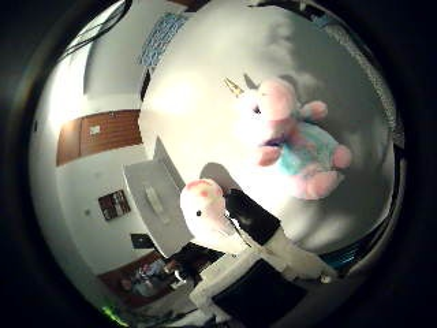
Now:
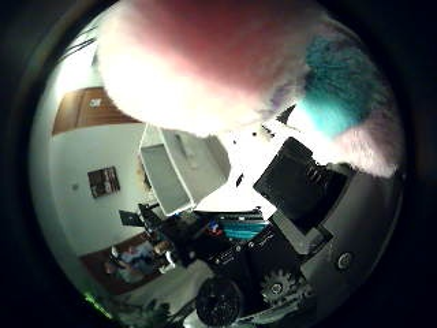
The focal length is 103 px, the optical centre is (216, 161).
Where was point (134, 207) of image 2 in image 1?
[145, 228]
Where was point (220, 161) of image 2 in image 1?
hidden
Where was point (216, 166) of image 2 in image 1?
hidden
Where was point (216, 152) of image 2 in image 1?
hidden
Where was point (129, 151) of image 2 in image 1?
hidden
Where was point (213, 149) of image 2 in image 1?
hidden
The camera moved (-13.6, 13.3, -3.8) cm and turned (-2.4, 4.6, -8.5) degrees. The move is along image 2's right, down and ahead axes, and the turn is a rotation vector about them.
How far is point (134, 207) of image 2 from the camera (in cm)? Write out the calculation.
Same point in image 1: (145, 228)
Lens distortion: too large to triangulate
Depth ≈ 178.1 cm
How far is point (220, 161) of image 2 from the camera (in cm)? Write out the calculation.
Same point in image 1: hidden, so can't triangulate
Depth ≈ 36.2 cm
